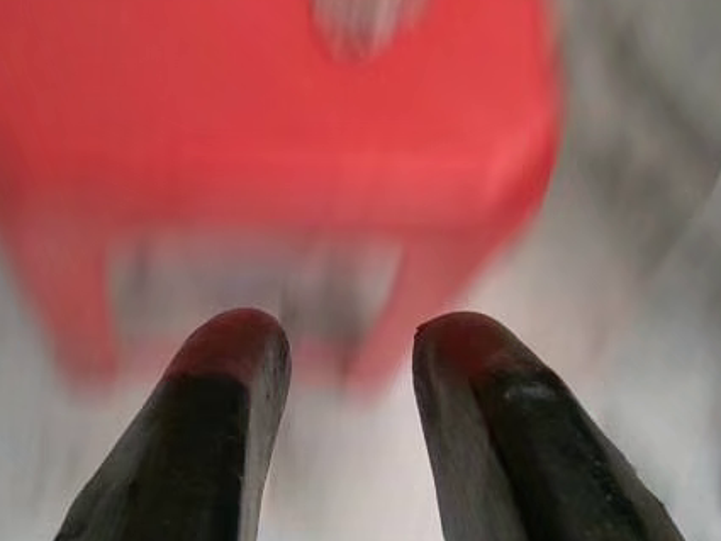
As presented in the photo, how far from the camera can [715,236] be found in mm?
903

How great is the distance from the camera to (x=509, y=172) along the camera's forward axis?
0.300 meters

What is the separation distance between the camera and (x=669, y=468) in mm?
801

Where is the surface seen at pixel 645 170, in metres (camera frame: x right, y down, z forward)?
(0.363, -0.128, 0.900)

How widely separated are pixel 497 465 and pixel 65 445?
658 mm

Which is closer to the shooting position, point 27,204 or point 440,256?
point 27,204

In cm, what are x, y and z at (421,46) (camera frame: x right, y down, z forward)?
(2.6, -9.9, 30.6)

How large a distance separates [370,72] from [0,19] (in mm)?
156

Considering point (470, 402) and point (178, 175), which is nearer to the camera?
point (470, 402)

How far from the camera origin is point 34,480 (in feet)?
2.022

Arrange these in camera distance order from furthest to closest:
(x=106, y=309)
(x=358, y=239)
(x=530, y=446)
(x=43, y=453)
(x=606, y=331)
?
(x=606, y=331) > (x=43, y=453) > (x=106, y=309) > (x=358, y=239) > (x=530, y=446)

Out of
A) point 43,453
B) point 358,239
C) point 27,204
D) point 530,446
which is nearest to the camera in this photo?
point 530,446

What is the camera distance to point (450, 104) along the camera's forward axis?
30.2cm

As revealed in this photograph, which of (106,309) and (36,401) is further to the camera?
(36,401)

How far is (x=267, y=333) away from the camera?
93 millimetres

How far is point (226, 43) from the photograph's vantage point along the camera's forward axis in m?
0.287

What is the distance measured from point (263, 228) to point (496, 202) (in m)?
0.100

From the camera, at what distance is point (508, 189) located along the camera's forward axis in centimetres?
29.8

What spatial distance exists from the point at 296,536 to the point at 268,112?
0.503 metres

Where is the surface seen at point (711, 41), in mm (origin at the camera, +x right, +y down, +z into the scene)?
(470, -308, 956)

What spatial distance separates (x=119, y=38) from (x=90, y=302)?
0.159 m

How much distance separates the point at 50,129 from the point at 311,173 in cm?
10.6

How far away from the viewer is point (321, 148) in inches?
11.12
